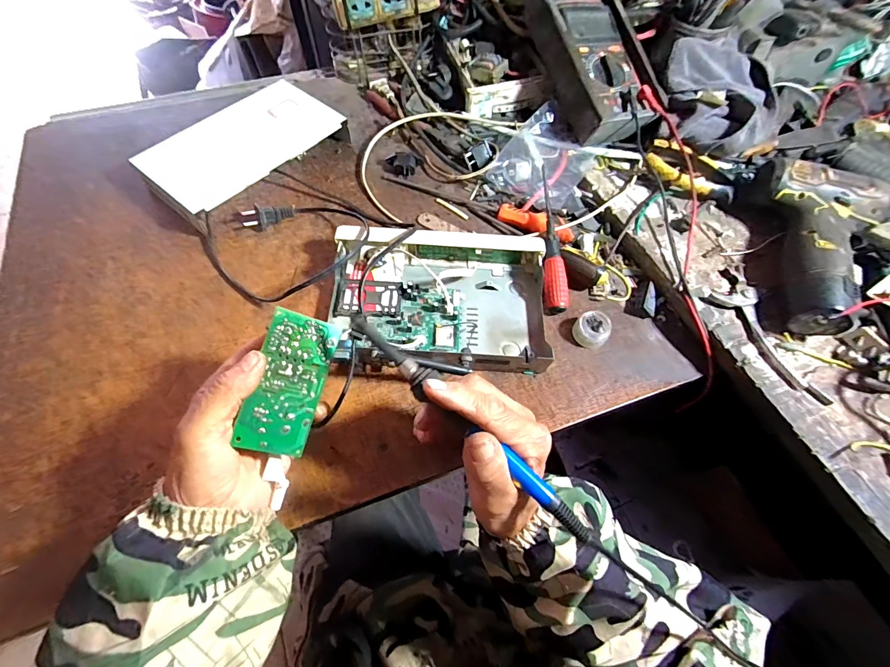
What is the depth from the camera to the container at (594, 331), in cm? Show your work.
Opposite edges: (571, 329), (612, 329)
Physical size parallel to the image plane ≈ 4.1 cm
Size in pixels = 612 - 571 = 41 px
Focal length ≈ 400 px
Distance = focal length · physical size / size in pixels = 400 · 4.1 / 41 = 40.0 cm
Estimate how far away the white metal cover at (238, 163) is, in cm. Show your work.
Opposite edges: (164, 201), (307, 92)
Physical size parallel to the image plane ≈ 22.4 cm
Size in pixels = √((307 - 164)² + (201 - 92)²) = 180 px
Distance = focal length · physical size / size in pixels = 400 · 22.4 / 180 = 49.8 cm
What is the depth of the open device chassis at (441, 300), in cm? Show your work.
Opposite edges: (331, 294), (543, 310)
Physical size parallel to the image plane ≈ 21.8 cm
Size in pixels = √((543 - 331)² + (310 - 294)²) = 213 px
Distance = focal length · physical size / size in pixels = 400 · 21.8 / 213 = 40.9 cm
